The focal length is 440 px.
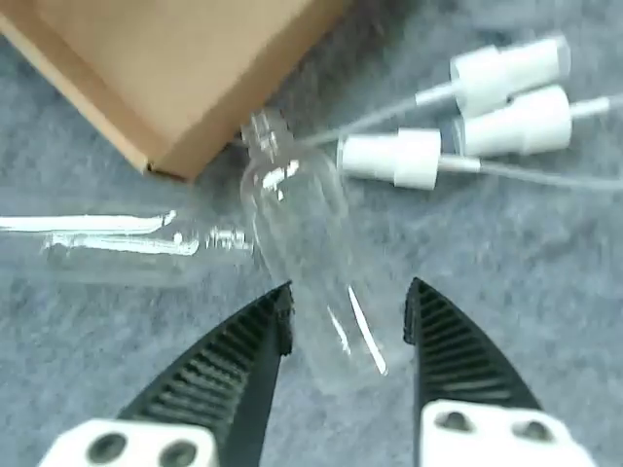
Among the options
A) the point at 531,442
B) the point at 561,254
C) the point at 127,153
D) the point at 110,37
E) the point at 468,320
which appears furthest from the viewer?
the point at 110,37

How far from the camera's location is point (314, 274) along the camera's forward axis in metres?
0.200

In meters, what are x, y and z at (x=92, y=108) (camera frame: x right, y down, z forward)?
(-0.083, -0.048, 0.167)

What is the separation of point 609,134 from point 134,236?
215mm

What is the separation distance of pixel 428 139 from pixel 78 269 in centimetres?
17.5

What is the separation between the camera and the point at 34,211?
0.715 feet

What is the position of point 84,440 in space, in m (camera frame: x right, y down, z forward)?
(-0.037, 0.034, 0.072)

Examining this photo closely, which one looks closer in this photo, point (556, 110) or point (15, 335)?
point (556, 110)

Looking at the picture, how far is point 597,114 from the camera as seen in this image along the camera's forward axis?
7.22 inches

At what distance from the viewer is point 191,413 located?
0.082 metres

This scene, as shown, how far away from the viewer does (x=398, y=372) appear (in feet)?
0.643

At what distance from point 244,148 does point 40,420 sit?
17.0cm

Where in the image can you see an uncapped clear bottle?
[297,208]

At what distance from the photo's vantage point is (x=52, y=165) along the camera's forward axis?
21.6cm

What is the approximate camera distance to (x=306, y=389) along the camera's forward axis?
7.94 inches

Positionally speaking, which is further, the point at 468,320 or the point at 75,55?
the point at 75,55

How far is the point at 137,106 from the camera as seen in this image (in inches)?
8.16

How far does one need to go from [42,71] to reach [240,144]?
8.2 centimetres
